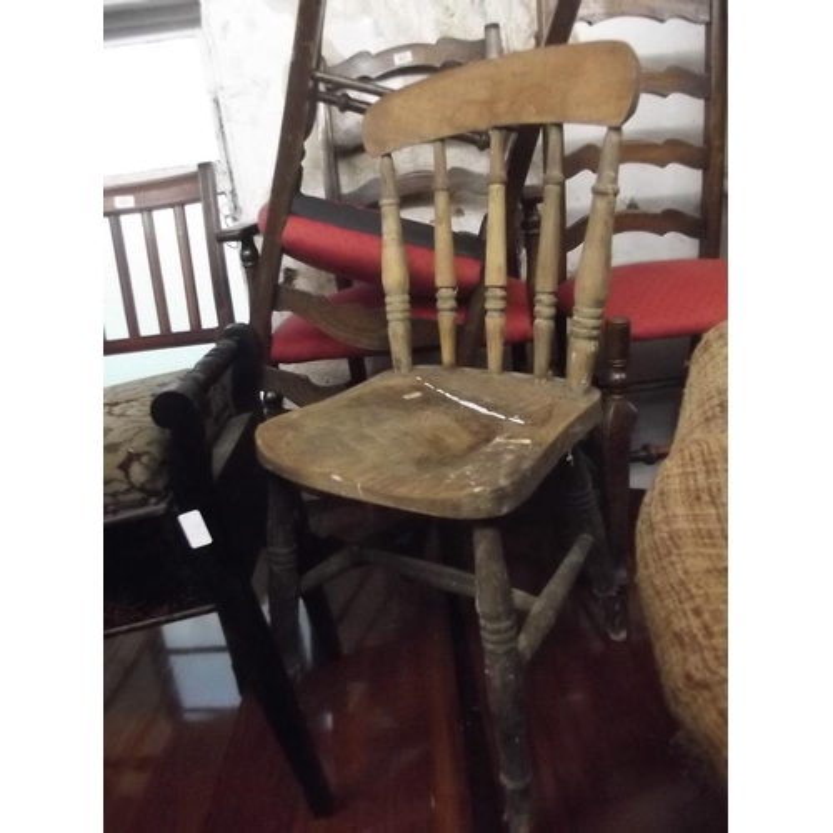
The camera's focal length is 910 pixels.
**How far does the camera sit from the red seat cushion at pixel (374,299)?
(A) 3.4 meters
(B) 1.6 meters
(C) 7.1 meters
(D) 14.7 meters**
B

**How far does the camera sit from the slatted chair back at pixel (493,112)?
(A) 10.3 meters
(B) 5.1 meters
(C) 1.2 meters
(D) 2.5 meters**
C

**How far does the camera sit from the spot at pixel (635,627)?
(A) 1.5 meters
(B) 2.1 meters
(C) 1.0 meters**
A

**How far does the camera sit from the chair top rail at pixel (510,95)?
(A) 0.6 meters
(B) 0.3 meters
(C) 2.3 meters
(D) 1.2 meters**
D

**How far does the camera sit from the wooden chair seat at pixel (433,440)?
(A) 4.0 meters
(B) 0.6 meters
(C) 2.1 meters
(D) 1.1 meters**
D

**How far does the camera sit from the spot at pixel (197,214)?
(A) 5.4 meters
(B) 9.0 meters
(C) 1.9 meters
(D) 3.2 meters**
C

